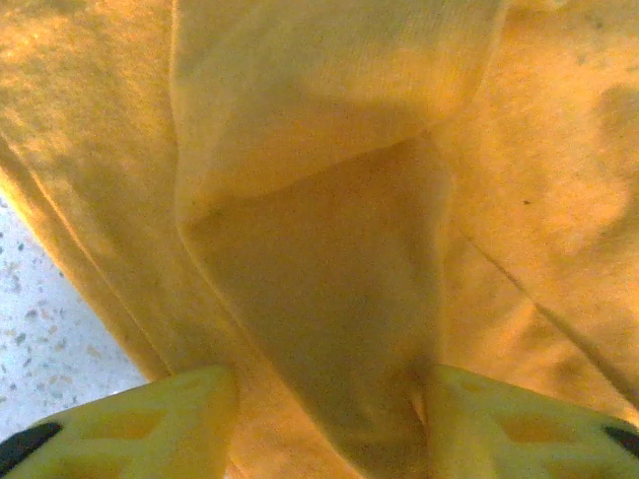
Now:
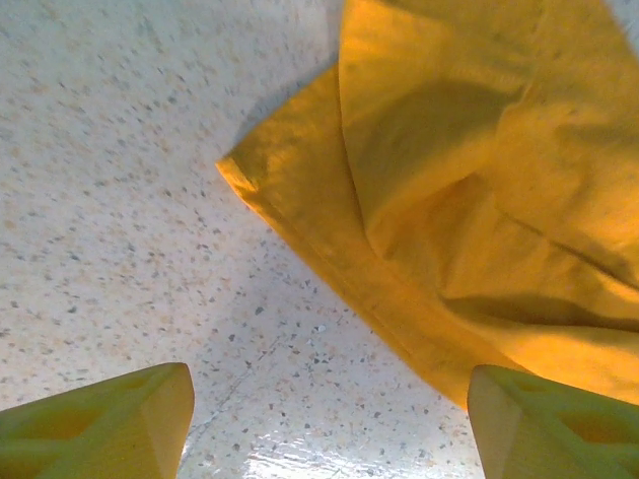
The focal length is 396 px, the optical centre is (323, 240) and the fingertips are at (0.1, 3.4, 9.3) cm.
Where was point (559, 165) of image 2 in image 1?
[591, 171]
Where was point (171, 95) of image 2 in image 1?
out of view
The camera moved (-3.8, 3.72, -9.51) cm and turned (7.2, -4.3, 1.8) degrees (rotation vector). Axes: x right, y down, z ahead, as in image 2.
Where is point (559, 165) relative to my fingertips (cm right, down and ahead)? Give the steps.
Same point in image 1: (591, 171)
Lens distortion: small
Without the rotation = (591, 171) rotated by (-7.2, 4.3, -1.8) degrees = (630, 210)
Parallax in x = 630 - 559 = 71 px
Pixels from centre = 630 - 323 = 307 px
Depth = (focal length * move right - pixels from centre * move ahead) / parallax = (396 * (-3.8) - 307 * (-9.51)) / 71 = (-1504.8 - (-2919.57)) / 71 = 1414.77 / 71 = 19.9 cm
Right of the camera ~ 12.0 cm
Down from the camera ~ -3.8 cm
Offset = (right, down, depth) - fingertips = (12.0, -3.8, 19.9) - (0.1, 3.4, 9.3) = (11.9, -7.2, 10.6) cm
Between the fingers? no
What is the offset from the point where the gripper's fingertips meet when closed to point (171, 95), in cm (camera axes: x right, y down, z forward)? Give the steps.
Same point in image 1: out of view, so can't triangulate
Depth ~ 19.5 cm
Right of the camera = (x - centre x) * depth / focal length = (171 - 323) * 19.5 / 396 = -7.5 cm
Down from the camera = (y - centre y) * depth / focal length = (95 - 240) * 19.5 / 396 = -7.1 cm
Offset = (right, down, depth) - fingertips = (-7.5, -7.1, 19.5) - (0.1, 3.4, 9.3) = (-7.6, -10.5, 10.2) cm
Between the fingers? no
